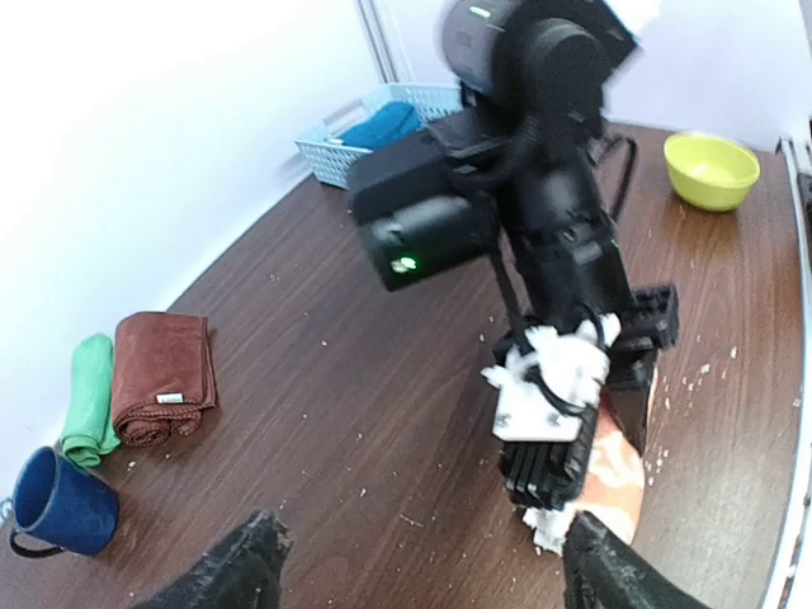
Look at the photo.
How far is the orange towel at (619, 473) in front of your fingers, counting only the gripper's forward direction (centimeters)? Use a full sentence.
The gripper's remaining advance to be level with the orange towel at (619, 473) is 9.1 cm.
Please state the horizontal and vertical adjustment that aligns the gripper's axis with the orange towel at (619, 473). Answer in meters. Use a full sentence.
The in-plane displacement from the gripper axis to the orange towel at (619, 473) amounts to 0.110 m to the right and 0.077 m down.
